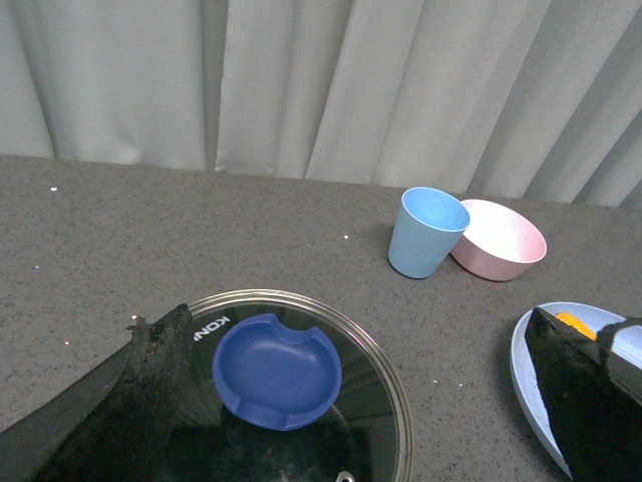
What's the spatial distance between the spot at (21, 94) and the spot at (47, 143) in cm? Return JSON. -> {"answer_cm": 6.1}
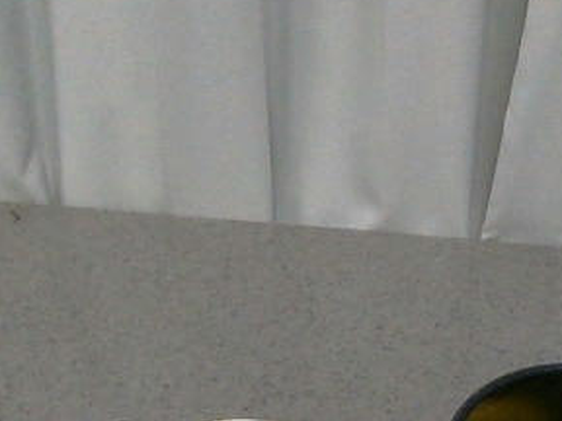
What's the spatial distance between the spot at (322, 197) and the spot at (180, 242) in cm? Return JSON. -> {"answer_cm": 13.7}
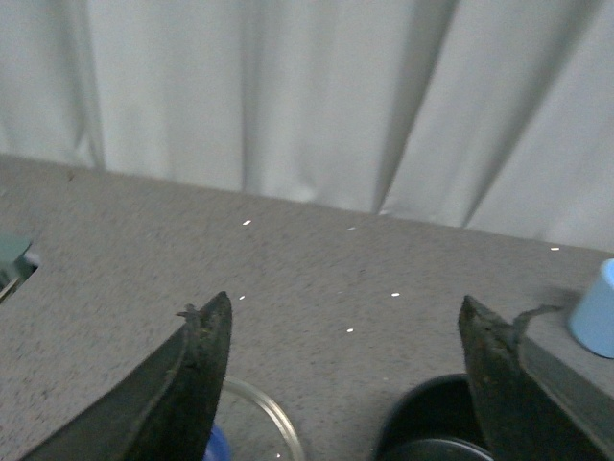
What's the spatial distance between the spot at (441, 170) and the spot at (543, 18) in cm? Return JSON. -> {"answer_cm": 18.4}
